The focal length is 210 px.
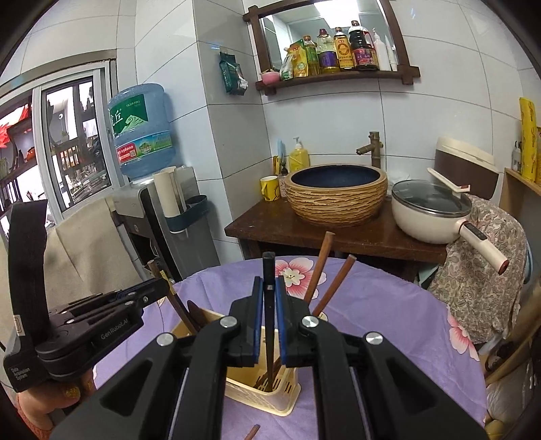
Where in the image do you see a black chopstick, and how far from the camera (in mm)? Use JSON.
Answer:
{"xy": [269, 271], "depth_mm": 123}

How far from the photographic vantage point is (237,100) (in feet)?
2.57

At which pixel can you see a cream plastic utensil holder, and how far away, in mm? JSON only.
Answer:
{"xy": [264, 396], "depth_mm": 142}

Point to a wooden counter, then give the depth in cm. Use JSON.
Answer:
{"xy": [267, 227], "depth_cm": 75.5}

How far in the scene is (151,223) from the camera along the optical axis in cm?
68.3

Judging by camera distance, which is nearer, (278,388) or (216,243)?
(278,388)

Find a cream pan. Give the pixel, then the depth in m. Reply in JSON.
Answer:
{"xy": [429, 213], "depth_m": 0.416}

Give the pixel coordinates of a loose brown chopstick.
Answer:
(252,432)

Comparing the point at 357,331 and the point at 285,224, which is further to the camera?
the point at 285,224

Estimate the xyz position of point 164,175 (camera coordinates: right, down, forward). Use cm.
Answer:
(-35.5, -17.9, 61.5)

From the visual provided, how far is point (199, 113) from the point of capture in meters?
0.68

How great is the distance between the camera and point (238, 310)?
0.289 feet

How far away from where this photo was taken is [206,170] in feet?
2.62

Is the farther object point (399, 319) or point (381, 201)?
point (381, 201)

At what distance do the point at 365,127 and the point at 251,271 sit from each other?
780 mm

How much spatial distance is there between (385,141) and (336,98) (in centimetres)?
29.3

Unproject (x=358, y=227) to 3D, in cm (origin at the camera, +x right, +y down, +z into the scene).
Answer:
(28.9, -0.5, 63.5)

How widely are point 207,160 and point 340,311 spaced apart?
0.71 meters

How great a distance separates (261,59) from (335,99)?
1.420 ft

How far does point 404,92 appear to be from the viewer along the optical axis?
1.984 feet

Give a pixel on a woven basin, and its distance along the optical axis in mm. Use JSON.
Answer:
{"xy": [336, 195], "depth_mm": 569}

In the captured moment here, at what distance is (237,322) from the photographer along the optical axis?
0.247ft

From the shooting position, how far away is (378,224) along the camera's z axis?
0.63 meters
